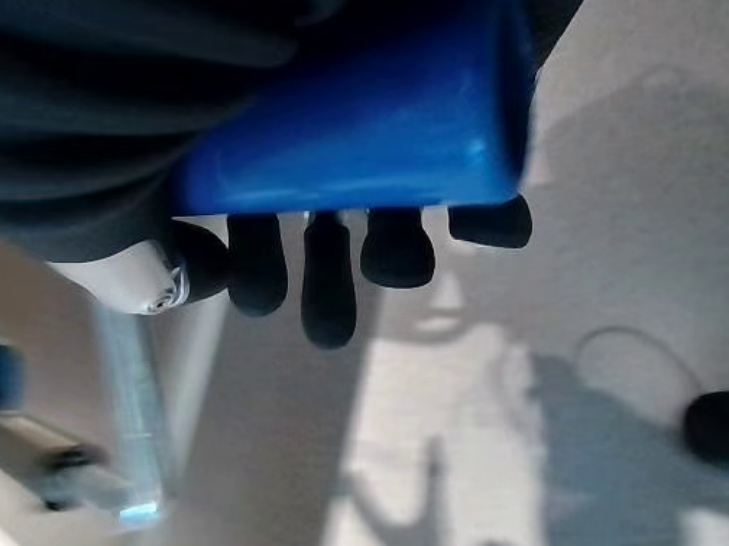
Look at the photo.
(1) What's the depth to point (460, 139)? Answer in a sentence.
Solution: It's roughly 6.7 cm from the lens.
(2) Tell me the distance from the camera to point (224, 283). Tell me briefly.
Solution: About 13.0 cm from the camera.
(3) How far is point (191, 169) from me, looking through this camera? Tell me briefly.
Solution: Estimated at 9.2 cm.
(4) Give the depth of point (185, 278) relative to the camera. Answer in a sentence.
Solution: That's 11.1 cm.
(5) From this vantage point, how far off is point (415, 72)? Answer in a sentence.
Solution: I'd estimate 6.7 cm.
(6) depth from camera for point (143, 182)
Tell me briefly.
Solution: 7.4 cm, roughly.
